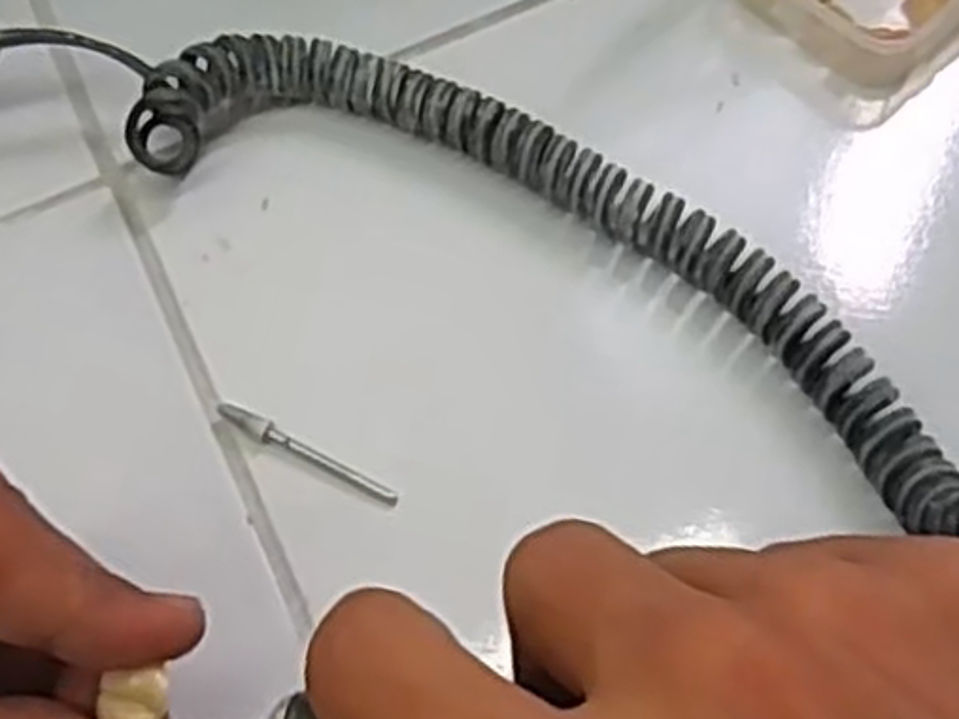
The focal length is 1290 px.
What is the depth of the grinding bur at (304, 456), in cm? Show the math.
Endpoints: (217, 409), (398, 499)
Real size ≈ 4.3 cm
Size in pixels = √((398 − 217)² + (499 − 409)²) = 202 px
Depth = focal length × real size / size in pixels = 1290 × 4.3 / 202 = 27.5 cm
